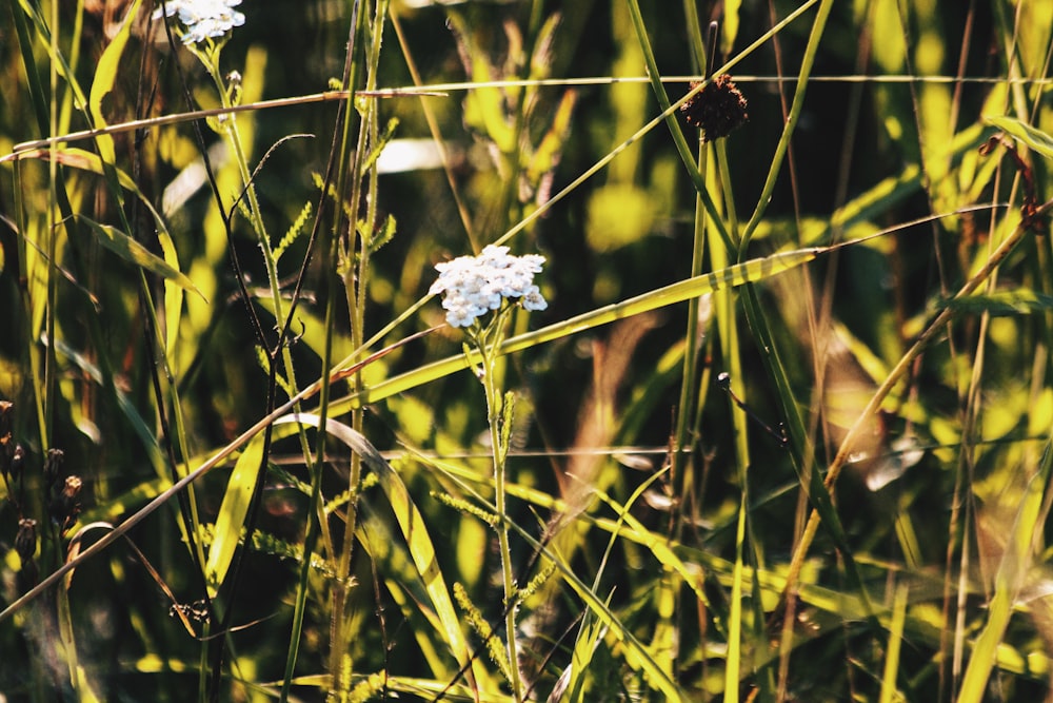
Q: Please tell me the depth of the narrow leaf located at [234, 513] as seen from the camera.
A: Close to 0.515 m.
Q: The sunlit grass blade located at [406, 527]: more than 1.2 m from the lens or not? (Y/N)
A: N
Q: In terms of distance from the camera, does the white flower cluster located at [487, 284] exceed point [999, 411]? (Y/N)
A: N
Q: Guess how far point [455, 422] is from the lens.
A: I'd say 0.680 m.
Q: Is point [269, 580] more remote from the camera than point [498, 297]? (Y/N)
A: Y
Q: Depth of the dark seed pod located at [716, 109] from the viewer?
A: The dark seed pod located at [716, 109] sits about 0.512 m away.
